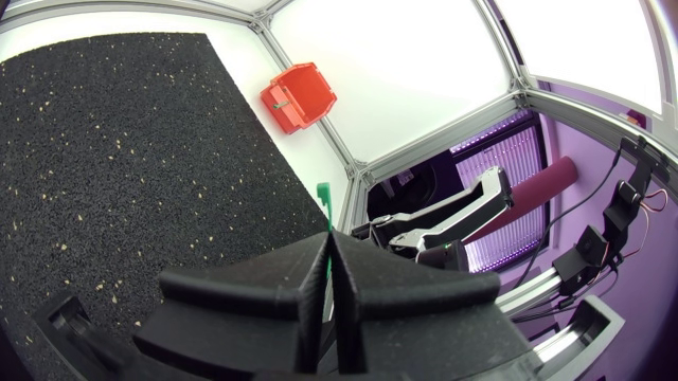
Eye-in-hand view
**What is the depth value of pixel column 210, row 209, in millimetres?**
Approximately 294 mm

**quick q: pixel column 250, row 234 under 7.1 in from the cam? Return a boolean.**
False

